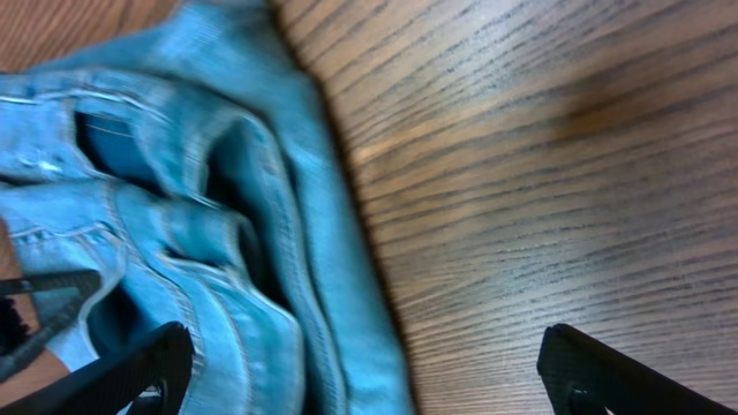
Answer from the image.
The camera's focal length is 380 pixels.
Straight-line range from the fingertips to the denim located at (159, 93): 14.4 centimeters.
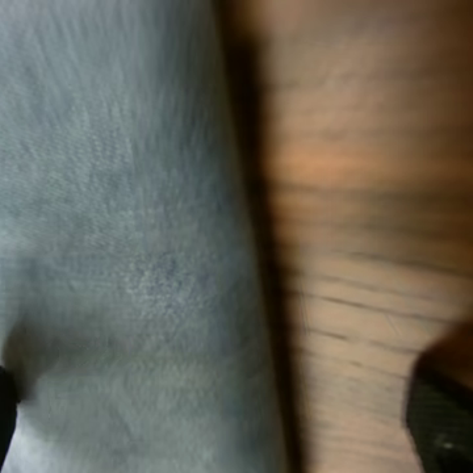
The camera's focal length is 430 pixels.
Straight-line range from the fingertips to the denim: 6.3 centimeters.
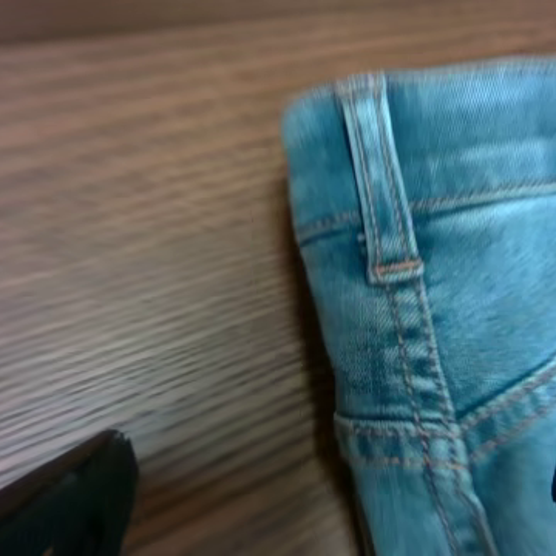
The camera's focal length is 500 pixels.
Straight-line range from the fingertips to the denim: 6.8 centimeters.
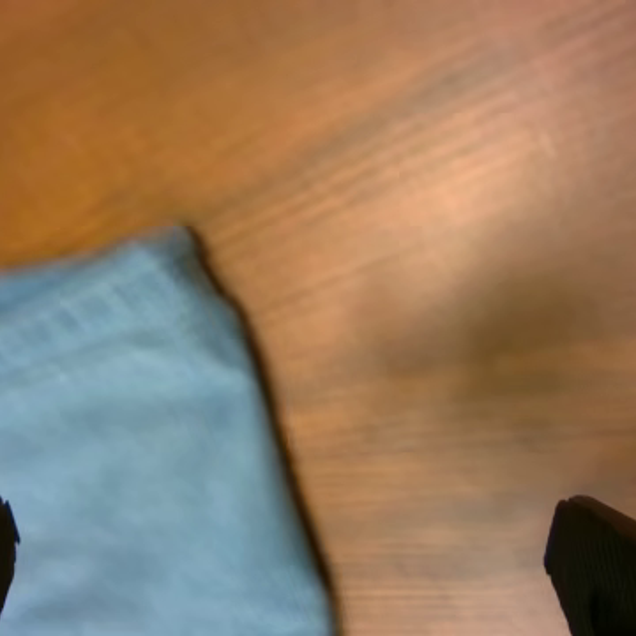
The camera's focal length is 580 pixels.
Straight-line range from the fingertips to the denim: 23.6 centimeters.
